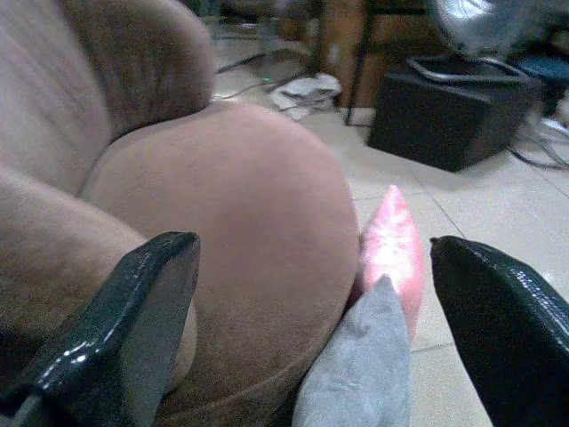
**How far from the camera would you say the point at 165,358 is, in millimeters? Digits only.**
80

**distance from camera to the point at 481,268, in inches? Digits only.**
3.2

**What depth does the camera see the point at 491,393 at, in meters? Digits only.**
0.077

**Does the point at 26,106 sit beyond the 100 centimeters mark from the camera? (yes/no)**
No.

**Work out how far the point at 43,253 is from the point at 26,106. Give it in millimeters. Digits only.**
432

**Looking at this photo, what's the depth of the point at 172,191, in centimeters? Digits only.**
64.1

